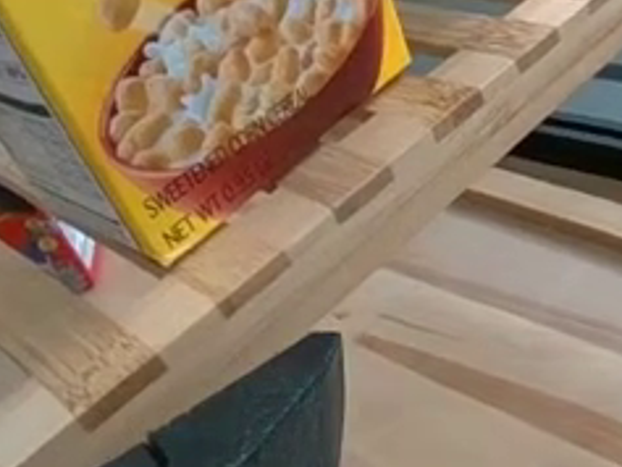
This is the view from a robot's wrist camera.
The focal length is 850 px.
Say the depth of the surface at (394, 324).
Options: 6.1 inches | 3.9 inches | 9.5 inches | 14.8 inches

14.8 inches

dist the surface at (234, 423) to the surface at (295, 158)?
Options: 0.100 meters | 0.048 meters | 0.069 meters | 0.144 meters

0.100 meters

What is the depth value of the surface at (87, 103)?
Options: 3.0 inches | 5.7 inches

5.7 inches

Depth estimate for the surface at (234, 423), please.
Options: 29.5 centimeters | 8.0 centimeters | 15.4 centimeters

8.0 centimeters

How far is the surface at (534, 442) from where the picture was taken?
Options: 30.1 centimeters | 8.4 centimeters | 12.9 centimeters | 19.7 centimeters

30.1 centimeters

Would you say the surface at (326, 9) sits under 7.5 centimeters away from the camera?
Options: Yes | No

No

